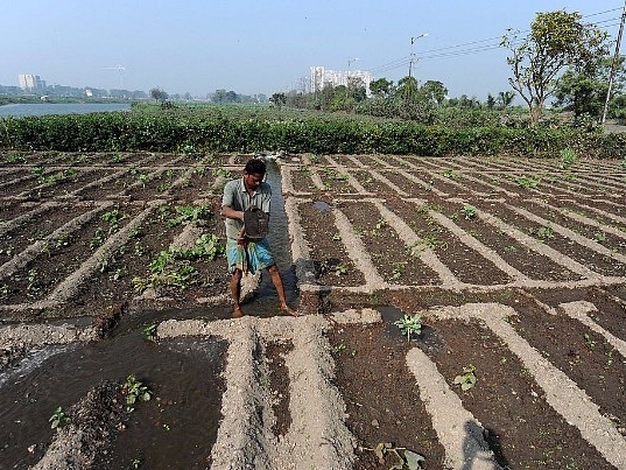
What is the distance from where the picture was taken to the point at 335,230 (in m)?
9.01

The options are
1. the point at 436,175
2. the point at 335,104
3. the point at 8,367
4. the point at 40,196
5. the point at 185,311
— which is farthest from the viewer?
the point at 335,104

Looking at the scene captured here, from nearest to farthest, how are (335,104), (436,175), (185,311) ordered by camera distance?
1. (185,311)
2. (436,175)
3. (335,104)

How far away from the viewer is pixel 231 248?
5.15 m

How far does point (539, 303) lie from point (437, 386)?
106 inches

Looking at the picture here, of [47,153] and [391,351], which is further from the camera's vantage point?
[47,153]

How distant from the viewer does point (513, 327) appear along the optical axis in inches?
210

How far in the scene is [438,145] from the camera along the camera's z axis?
20972 mm

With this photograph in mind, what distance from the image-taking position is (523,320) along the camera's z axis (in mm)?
5520

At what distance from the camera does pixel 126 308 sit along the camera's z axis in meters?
5.54

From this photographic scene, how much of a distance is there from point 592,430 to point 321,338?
8.82 feet

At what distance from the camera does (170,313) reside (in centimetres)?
556

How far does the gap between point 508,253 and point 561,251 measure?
1.13 m

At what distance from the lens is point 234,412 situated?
375cm

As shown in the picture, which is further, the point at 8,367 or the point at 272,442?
the point at 8,367

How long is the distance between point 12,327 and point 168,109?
245 feet

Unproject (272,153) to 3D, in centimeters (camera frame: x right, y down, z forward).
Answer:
(-190, -380, 1970)

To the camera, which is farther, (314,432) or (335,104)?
(335,104)

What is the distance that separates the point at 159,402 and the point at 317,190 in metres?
9.15

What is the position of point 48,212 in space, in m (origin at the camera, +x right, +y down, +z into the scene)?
(-5.99, -0.50, 9.61)

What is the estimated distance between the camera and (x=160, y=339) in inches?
195

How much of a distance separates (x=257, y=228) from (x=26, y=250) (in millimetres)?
4770

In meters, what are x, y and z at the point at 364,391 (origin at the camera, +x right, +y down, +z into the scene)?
(0.51, 1.54, 4.16)
